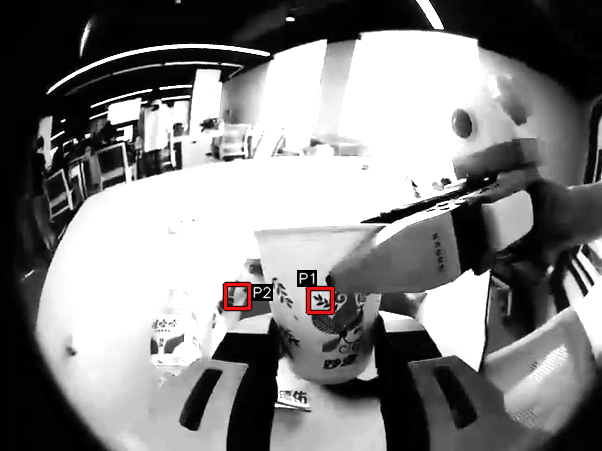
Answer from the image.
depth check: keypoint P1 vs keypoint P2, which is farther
Keypoint P2.

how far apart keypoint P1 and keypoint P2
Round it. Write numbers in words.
Eight inches.

